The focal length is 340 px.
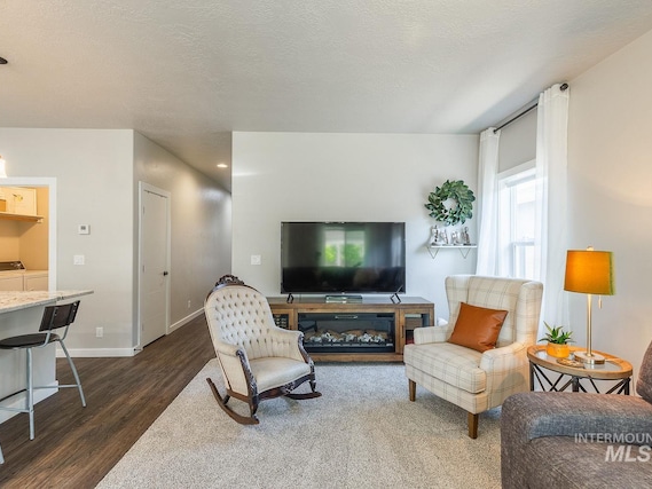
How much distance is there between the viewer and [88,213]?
3.89 m

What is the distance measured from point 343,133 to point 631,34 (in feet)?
8.39

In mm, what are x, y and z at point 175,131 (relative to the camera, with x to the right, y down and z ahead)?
(-1794, -1353, 3967)

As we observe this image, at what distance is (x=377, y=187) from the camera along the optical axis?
13.4 feet

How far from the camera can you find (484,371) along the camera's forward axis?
2.26m

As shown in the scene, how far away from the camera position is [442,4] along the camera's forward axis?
1.84 meters

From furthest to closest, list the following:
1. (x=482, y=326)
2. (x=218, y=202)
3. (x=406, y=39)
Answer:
(x=218, y=202), (x=482, y=326), (x=406, y=39)

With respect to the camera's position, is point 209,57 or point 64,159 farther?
point 64,159

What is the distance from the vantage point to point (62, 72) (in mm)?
2545

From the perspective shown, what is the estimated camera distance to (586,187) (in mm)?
2597

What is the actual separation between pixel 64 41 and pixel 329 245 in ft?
8.91

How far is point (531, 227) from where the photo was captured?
342cm

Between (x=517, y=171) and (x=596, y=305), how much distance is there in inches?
58.5

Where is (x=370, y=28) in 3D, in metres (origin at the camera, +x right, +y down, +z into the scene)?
(0.27, -1.32, 2.05)

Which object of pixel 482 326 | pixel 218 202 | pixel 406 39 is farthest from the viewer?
pixel 218 202

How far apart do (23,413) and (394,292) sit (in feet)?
11.3

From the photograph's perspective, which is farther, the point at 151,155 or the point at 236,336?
the point at 151,155

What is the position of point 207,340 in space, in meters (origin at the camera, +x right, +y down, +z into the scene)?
(-1.63, 1.32, 4.58)

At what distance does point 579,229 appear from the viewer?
8.69 ft

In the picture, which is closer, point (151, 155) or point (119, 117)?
point (119, 117)

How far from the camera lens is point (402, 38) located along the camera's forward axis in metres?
2.15

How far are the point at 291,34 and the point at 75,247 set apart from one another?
3527mm

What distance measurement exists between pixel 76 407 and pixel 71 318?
72 cm
